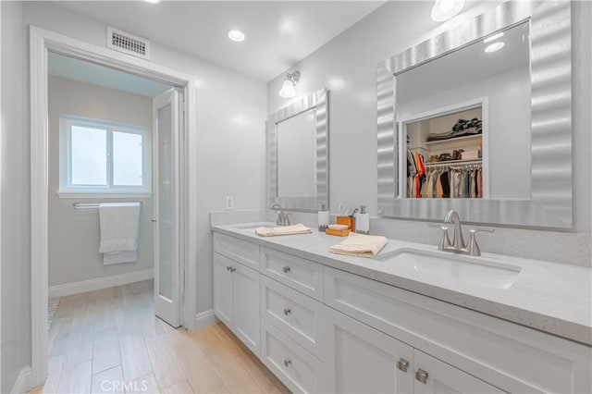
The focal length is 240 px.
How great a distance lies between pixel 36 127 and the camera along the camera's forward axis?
4.67 ft

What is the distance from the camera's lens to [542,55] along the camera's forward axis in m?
0.96

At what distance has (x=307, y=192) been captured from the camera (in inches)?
81.0

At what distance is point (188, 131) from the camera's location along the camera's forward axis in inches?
80.0

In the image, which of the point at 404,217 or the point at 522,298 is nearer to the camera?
the point at 522,298

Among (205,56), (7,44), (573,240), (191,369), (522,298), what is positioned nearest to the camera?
(522,298)

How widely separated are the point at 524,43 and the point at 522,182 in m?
0.58

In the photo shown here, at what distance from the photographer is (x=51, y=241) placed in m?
2.66

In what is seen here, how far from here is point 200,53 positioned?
6.72ft

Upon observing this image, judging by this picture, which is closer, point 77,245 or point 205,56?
point 205,56

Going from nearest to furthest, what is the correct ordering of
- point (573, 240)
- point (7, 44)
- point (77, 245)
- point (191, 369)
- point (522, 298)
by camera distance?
point (522, 298)
point (573, 240)
point (7, 44)
point (191, 369)
point (77, 245)

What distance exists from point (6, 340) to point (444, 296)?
6.42 ft

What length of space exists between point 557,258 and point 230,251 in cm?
178

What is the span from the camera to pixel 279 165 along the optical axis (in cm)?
234

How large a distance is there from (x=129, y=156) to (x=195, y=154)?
6.02 ft

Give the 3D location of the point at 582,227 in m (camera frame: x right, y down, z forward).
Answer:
(1.06, 0.11, 0.90)

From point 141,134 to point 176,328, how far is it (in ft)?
8.51

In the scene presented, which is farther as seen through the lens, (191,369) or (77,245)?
(77,245)

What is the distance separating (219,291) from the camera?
202 centimetres

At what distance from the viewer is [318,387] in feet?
3.67

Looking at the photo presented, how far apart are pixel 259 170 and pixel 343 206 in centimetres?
106

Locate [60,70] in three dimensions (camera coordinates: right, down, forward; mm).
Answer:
(-2488, -1335, 2568)

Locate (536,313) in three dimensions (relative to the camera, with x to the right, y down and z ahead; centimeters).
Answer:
(55, 26, 55)
